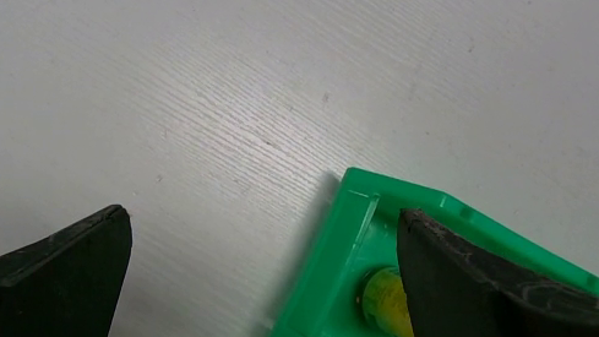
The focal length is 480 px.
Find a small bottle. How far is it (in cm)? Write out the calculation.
Location: (381, 299)
Opposite edges: (375, 270), (388, 334)
Apparent span = √((388 − 375)² + (334 − 270)²) = 65 px
Actual span ≈ 4.2 cm
Depth = focal length × actual span ÷ apparent span = 480 × 4.2 ÷ 65 = 31.0 cm
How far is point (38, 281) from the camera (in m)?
0.094
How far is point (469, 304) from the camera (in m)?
0.092
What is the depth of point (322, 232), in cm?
30.0
